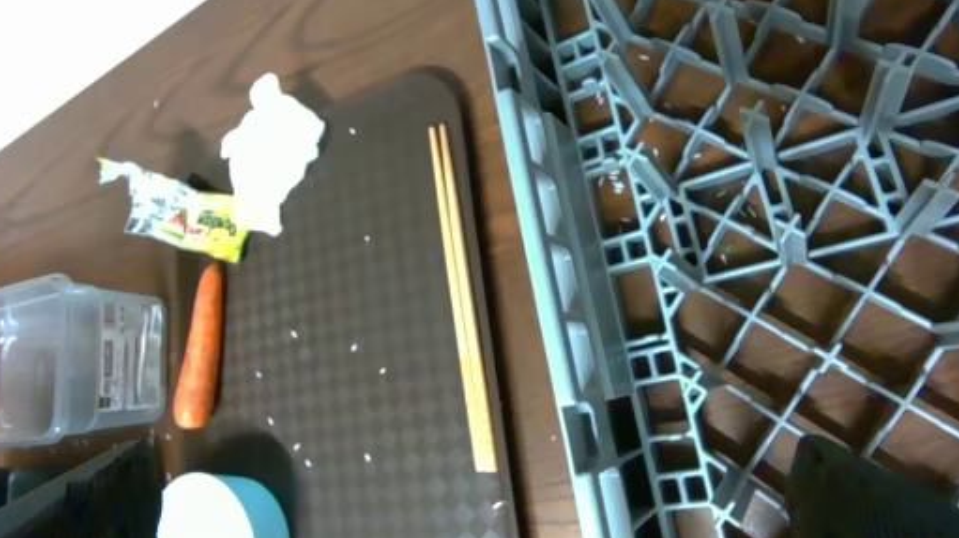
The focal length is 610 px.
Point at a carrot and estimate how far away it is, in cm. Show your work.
Location: (203, 355)
Edge pixels: (190, 427), (217, 263)
Apparent size = sqrt((217 - 190)^2 + (427 - 263)^2) = 166 px
Actual size ≈ 13.7 cm
Depth = focal length * actual size / apparent size = 610 * 13.7 / 166 = 50.3 cm
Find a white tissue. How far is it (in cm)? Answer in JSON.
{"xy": [269, 147], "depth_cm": 49.0}
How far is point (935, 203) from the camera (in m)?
0.233
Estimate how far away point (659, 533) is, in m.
0.324
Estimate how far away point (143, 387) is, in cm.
52.4
